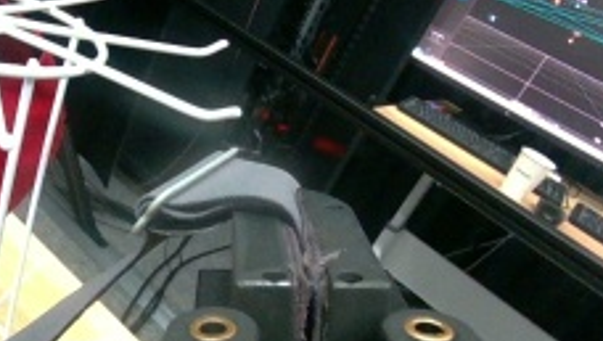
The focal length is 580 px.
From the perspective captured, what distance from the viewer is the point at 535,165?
1228 millimetres

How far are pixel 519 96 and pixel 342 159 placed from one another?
47.1cm

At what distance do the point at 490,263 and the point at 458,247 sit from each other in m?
0.10

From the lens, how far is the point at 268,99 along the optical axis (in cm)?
206.6

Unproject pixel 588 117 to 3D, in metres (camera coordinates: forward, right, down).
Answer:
(1.447, 0.663, -0.120)

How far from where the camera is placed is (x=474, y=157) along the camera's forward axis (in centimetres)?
139.3

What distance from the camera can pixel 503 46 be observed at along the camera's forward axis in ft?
4.92

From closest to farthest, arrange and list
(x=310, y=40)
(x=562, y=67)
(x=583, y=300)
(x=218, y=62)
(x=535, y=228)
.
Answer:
1. (x=535, y=228)
2. (x=562, y=67)
3. (x=218, y=62)
4. (x=583, y=300)
5. (x=310, y=40)

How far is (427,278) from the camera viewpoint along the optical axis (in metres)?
1.73

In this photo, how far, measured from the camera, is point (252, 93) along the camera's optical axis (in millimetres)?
1935

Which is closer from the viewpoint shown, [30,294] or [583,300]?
[30,294]

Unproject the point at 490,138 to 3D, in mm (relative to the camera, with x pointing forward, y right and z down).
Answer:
(1524, 468, -76)

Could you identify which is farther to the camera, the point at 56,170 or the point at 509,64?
the point at 56,170

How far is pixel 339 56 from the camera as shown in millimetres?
2099

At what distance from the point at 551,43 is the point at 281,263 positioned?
4.991ft

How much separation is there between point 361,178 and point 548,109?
858 millimetres

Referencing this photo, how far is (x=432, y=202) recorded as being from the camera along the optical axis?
183.7 centimetres
